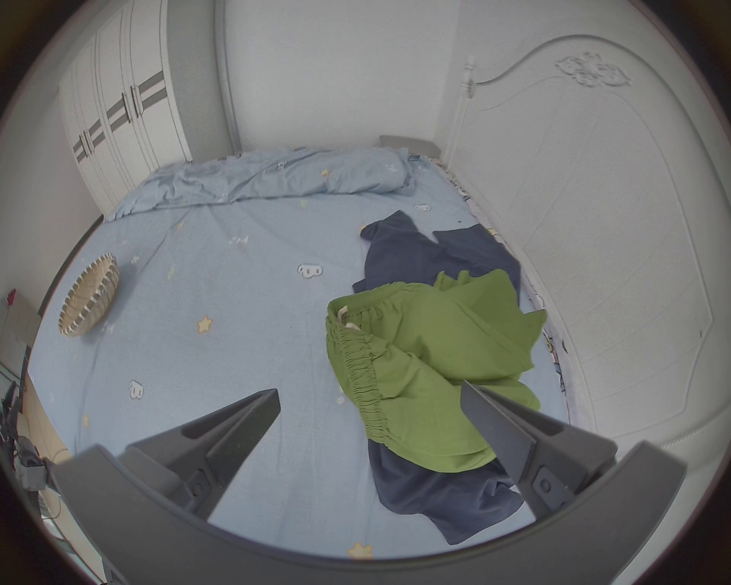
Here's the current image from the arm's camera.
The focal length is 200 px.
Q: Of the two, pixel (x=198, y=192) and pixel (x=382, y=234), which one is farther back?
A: Pixel (x=198, y=192).
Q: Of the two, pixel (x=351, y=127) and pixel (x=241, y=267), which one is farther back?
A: Pixel (x=351, y=127).
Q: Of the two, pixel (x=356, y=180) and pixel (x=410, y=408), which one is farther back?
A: Pixel (x=356, y=180).
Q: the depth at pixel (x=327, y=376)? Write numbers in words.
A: Two hundred eighty-three millimetres.
